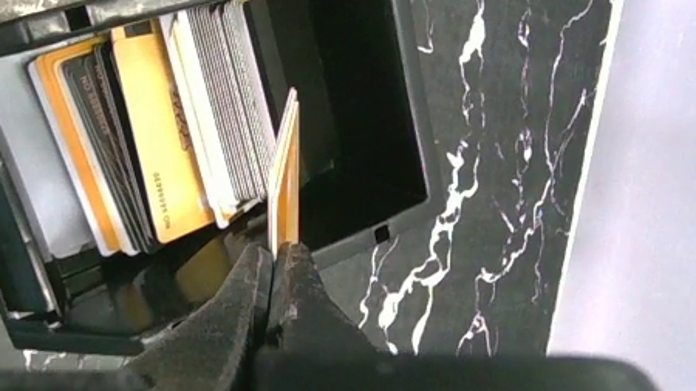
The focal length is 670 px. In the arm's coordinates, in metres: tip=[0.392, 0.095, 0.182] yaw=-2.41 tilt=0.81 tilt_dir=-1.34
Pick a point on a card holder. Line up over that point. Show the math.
Card holder: pixel (84, 302)
Where the gripper would land: (128, 164)
Gap right in the picture ~ -0.023 m
Gap up in the picture ~ -0.054 m
Picture right, in the arm's axes = (cos(yaw), sin(yaw)) = (cos(-2.41), sin(-2.41)) = (-0.744, -0.668)
Picture up, in the arm's axes = (-sin(yaw), cos(yaw)) = (0.668, -0.744)
Move = gap right * picture right + gap up * picture up = -0.023 * (-0.744, -0.668) + (-0.054) * (0.668, -0.744) = (-0.019, 0.056) m
Target = tip + move = (0.392, 0.095) + (-0.019, 0.056) = (0.373, 0.151) m
Length of the move = sqrt((-0.019)**2 + 0.056**2) = 0.059 m
Lined up before the move (within 0.02 m)? 0.059 >= 0.02, so no
